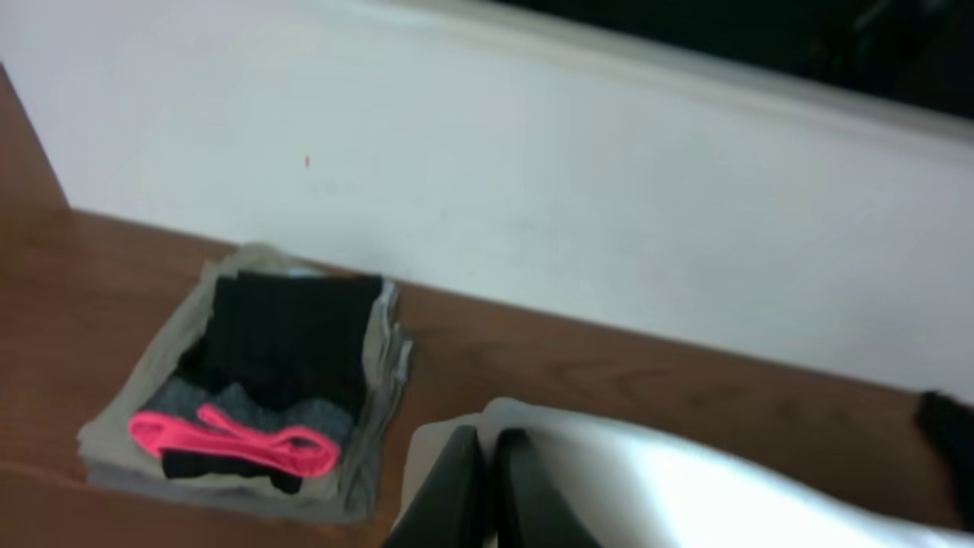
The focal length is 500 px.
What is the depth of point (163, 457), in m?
0.432
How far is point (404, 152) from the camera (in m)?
0.591
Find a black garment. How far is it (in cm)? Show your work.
Location: (184, 465)
Edge pixels: (161, 462), (300, 481)
Span in pixels = √((300 - 161)² + (481 - 462)²) = 140 px
True span ≈ 12.2 cm
Depth = focal length · true span / span in pixels = 500 · 12.2 / 140 = 43.6 cm
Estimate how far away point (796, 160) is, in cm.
54.1
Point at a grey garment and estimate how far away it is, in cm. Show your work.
Location: (177, 401)
Edge pixels: (155, 394), (353, 425)
Span in pixels = √((353 - 155)² + (425 - 394)²) = 200 px
True span ≈ 18.3 cm
Depth = focal length · true span / span in pixels = 500 · 18.3 / 200 = 45.8 cm
